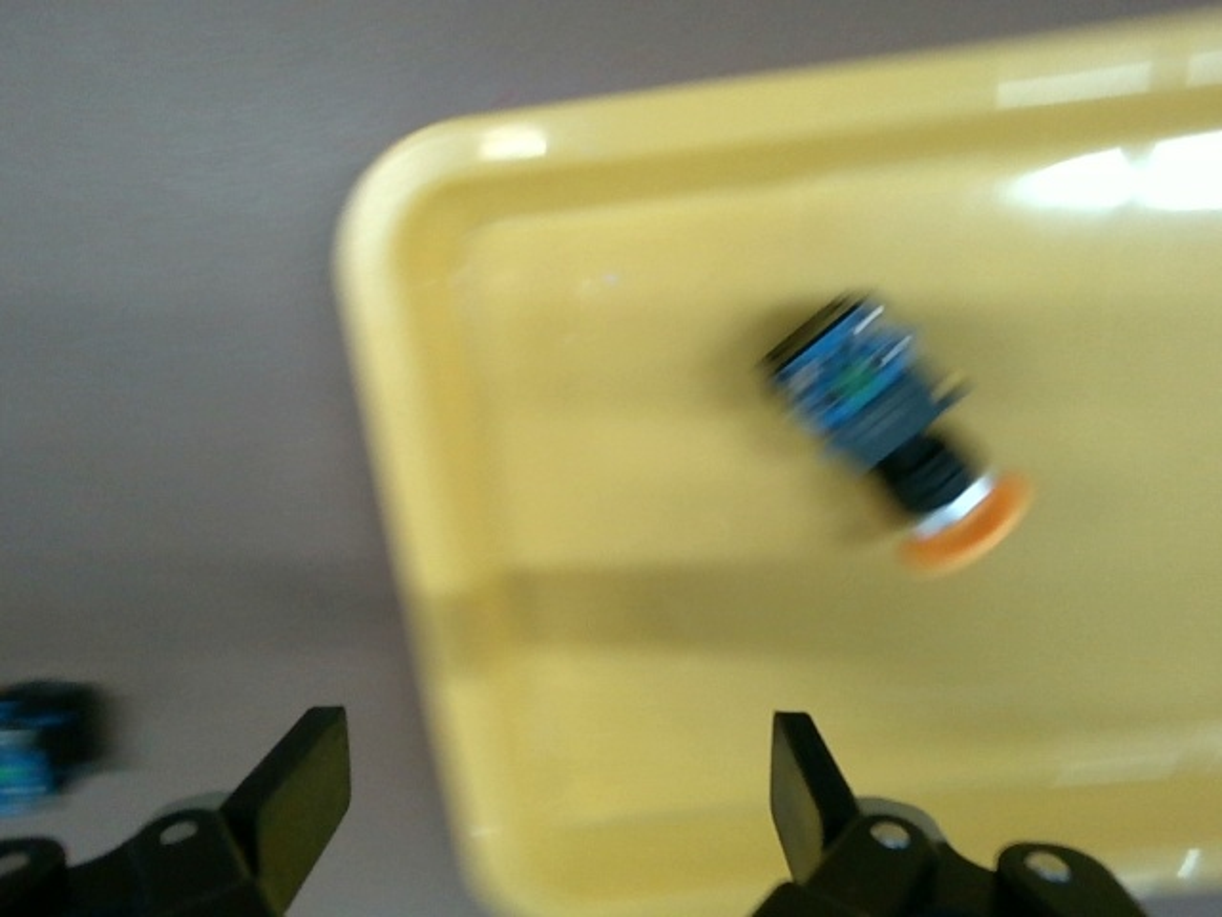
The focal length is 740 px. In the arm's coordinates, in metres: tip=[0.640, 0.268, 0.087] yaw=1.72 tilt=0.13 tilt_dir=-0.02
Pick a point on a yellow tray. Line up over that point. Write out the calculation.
Yellow tray: at (629, 631)
Going straight down, the gripper lands at: (587, 573)
Error right in the picture ~ 0.014 m
Error up in the picture ~ -0.022 m
Picture right, in the arm's axes = (cos(yaw), sin(yaw)) = (cos(1.72), sin(1.72)) = (-0.149, 0.989)
Picture up, in the arm's axes = (-sin(yaw), cos(yaw)) = (-0.989, -0.149)
Move = error right * picture right + error up * picture up = 0.014 * (-0.149, 0.989) + (-0.022) * (-0.989, -0.149) = (0.020, 0.017) m
Target = tip + move = (0.640, 0.268) + (0.020, 0.017) = (0.660, 0.285) m
Length of the move = sqrt(0.020**2 + 0.017**2) = 0.026 m
Lined up already (within 0.02 m)? 0.026 >= 0.02, so no
